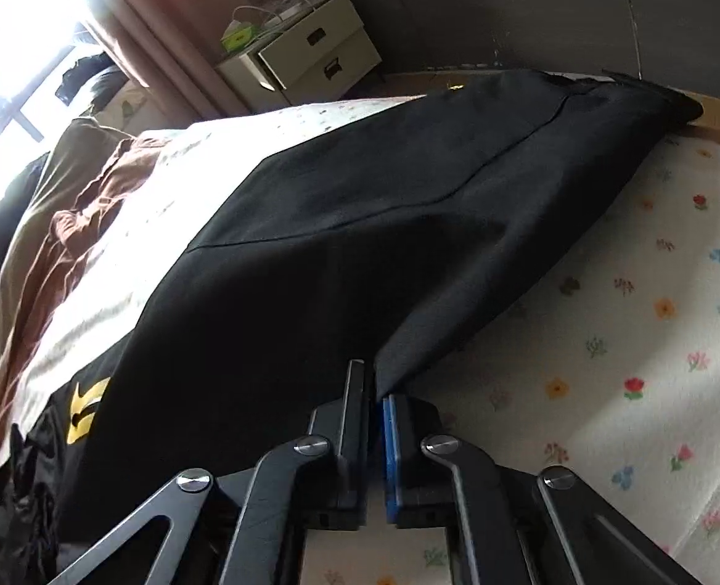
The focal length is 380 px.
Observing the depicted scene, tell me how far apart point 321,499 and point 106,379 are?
248 mm

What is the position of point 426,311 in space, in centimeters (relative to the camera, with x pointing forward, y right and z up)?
(12.1, 2.1, -0.6)

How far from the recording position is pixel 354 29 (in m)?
1.034

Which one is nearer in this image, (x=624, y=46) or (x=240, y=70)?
(x=624, y=46)

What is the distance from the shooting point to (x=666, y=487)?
6.8 centimetres

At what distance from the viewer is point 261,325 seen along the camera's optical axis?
0.137 m

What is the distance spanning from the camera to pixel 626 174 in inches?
4.57

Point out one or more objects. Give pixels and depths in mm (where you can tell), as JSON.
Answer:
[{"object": "white nightstand", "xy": [305, 47], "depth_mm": 972}, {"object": "sheet", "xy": [706, 343]}, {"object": "yellow logo", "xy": [85, 405], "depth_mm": 237}]

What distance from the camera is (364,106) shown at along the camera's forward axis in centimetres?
27.6

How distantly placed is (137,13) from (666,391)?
1.459m

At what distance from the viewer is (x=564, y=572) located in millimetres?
44

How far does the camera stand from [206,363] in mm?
140

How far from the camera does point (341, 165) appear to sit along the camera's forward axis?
0.177 metres

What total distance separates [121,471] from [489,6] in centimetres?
117.6

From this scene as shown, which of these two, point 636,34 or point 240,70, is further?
point 240,70

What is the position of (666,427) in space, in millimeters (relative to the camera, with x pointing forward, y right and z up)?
(77, 86, -40)

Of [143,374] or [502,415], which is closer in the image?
[502,415]

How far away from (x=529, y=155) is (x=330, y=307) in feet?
0.320
